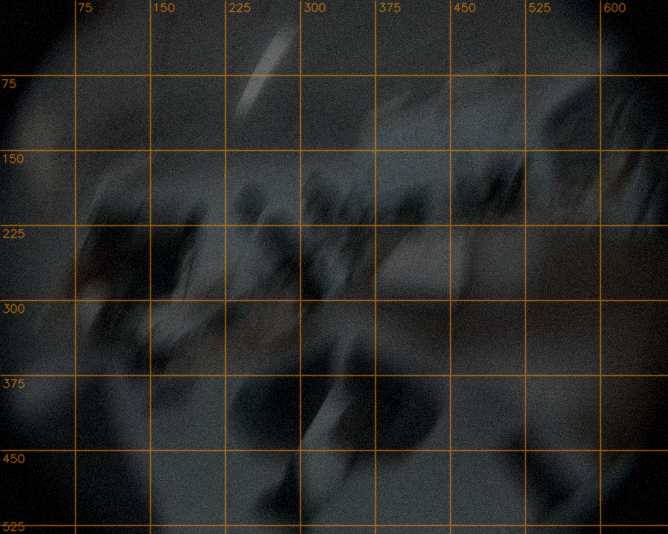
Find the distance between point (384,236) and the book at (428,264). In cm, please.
Around 337 cm
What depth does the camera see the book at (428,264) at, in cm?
Around 29 cm
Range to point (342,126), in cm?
Around 398 cm
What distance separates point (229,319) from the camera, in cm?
Around 226 cm
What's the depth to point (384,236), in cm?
Around 347 cm
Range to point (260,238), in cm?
Around 290 cm
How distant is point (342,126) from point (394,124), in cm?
Around 392 cm
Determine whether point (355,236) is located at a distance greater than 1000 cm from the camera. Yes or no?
No
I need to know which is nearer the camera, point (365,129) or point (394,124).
Point (394,124)
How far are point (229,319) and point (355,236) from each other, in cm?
Around 370 cm
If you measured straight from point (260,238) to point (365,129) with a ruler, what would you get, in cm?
Around 468 cm
